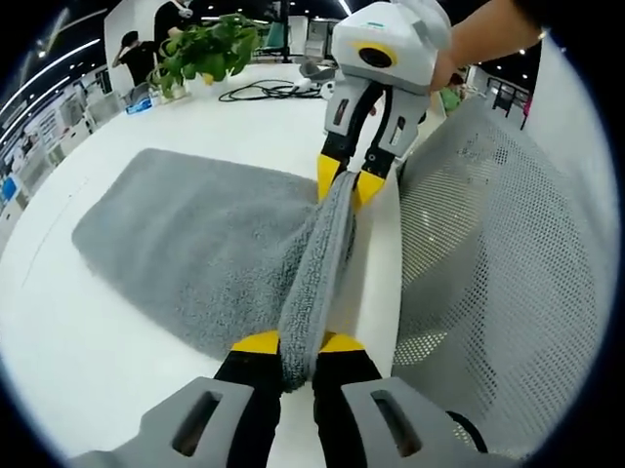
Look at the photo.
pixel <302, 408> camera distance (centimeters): 9.9
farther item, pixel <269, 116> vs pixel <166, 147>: pixel <269, 116>
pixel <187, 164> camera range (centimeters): 23.2
